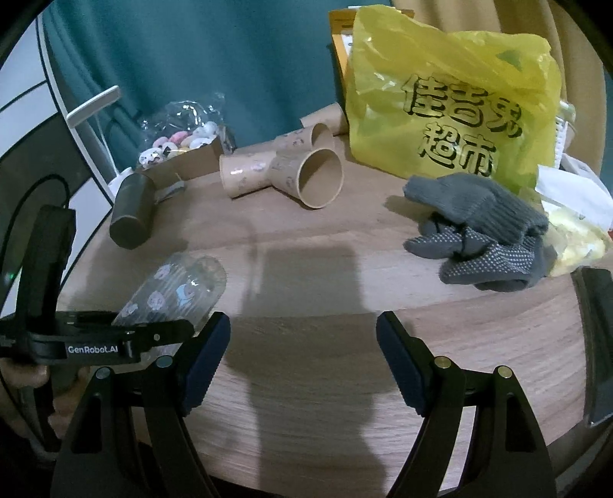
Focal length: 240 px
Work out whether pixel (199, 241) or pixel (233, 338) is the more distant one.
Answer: pixel (199, 241)
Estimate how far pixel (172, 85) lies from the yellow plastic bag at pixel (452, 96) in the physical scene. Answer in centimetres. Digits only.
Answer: 56.0
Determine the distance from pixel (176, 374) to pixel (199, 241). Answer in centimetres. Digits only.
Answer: 26.2
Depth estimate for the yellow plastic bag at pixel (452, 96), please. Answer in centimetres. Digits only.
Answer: 20.0
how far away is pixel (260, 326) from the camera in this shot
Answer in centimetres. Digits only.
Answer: 19.4
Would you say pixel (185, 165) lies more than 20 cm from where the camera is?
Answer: yes
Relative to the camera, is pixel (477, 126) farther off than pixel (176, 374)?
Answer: yes
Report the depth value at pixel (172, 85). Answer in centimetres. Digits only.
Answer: 38.8
